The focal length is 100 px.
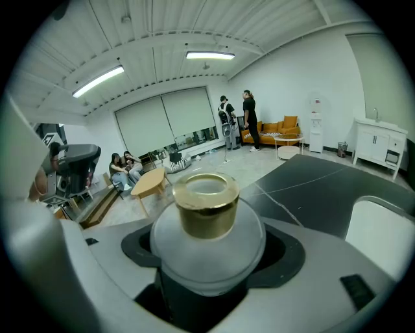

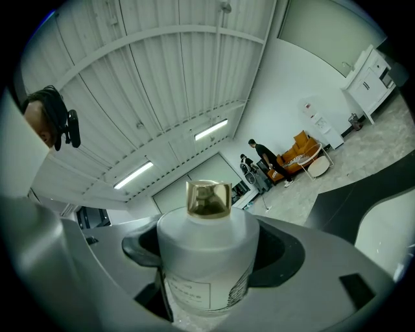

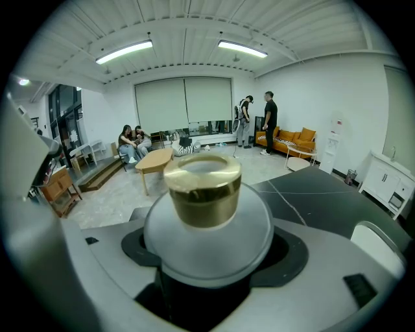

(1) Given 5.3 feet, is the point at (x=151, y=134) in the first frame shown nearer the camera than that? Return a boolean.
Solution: False
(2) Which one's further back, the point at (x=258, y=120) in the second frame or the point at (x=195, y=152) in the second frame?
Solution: point at (x=195, y=152) in the second frame
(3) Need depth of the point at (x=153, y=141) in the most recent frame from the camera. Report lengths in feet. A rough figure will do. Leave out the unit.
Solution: 10
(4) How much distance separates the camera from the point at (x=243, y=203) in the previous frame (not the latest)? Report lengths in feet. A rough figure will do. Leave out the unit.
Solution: 12
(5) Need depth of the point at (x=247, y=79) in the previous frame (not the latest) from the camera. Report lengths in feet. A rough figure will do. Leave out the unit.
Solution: 7
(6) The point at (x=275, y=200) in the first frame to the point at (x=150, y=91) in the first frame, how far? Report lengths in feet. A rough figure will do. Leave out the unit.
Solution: 14
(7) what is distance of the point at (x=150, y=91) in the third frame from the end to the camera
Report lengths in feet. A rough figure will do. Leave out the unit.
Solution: 8
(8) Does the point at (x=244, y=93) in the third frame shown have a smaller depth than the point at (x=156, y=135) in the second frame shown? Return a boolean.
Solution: False
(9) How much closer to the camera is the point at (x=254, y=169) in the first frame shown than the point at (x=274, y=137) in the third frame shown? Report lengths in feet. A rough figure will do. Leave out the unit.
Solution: 3
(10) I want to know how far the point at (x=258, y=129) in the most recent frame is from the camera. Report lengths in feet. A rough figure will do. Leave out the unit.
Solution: 10
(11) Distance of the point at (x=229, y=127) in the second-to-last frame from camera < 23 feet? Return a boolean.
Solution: True
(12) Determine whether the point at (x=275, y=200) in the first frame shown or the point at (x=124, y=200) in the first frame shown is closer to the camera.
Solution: point at (x=275, y=200) in the first frame shown
